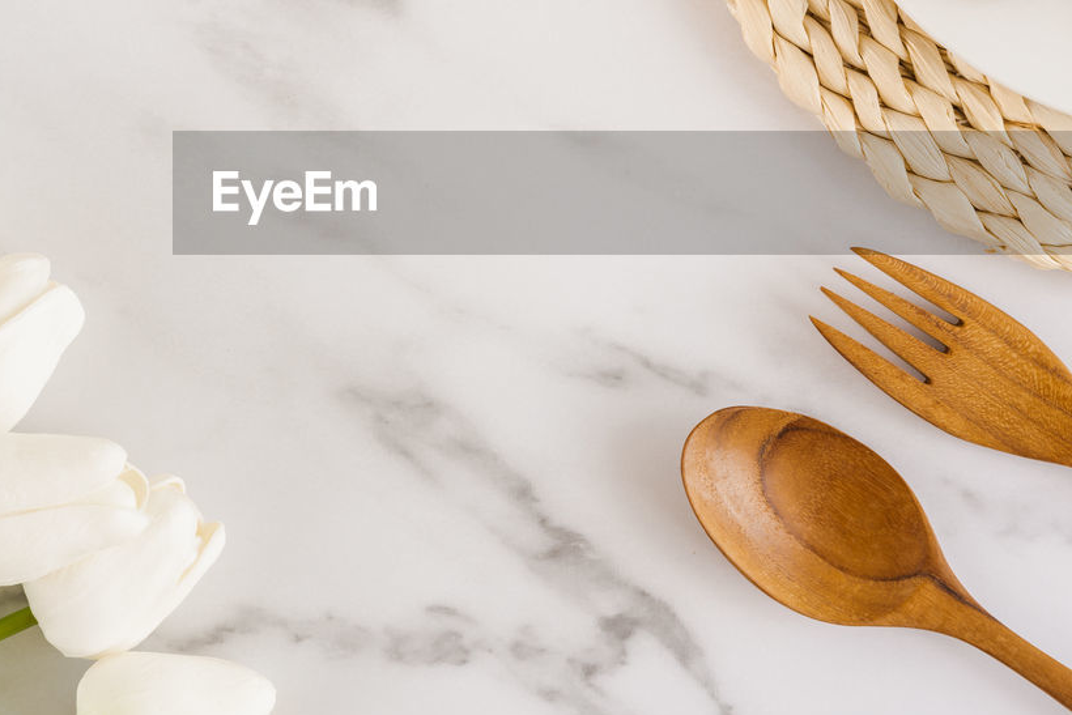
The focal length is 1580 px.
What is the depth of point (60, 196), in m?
0.39
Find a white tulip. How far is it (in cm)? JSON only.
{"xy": [34, 503], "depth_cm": 32.0}
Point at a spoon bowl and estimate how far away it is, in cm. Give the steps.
Location: (816, 518)
Edges: (692, 432), (973, 601)
Apparent span = √((973 − 692)² + (601 − 432)²) = 328 px
Physical span ≈ 7.9 cm
Depth = focal length × physical span / apparent span = 1580 × 7.9 / 328 = 38.1 cm
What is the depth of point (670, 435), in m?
0.39
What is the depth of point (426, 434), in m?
0.39
